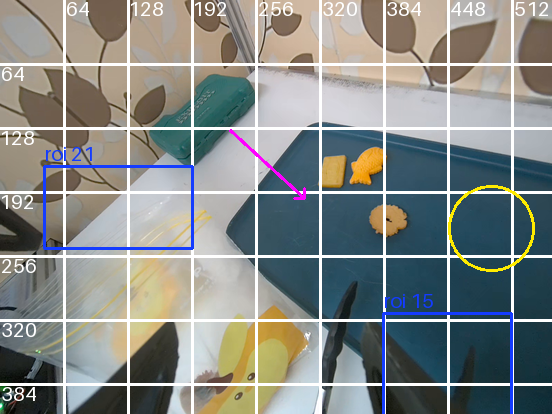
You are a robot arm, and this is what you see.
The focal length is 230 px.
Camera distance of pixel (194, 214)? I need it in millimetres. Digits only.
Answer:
433
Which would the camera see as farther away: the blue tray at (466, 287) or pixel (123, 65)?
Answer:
pixel (123, 65)
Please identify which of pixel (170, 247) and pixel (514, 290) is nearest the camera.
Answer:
pixel (514, 290)
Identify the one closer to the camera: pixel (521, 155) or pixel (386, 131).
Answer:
pixel (521, 155)
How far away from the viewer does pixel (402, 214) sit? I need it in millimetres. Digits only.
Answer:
289
